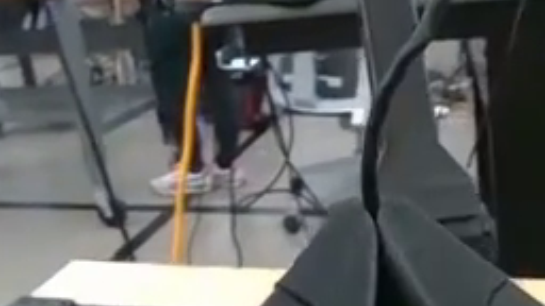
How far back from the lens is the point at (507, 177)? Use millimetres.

It's about 848 mm away.

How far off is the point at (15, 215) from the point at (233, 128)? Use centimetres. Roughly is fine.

I'd say 96 cm.

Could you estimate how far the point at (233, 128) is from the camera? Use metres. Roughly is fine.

2.91 m or so.

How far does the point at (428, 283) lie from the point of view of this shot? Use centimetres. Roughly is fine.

Estimated at 7 cm.

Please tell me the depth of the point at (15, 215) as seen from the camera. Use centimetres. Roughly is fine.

The point at (15, 215) sits about 292 cm away.

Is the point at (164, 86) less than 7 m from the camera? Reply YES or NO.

YES.

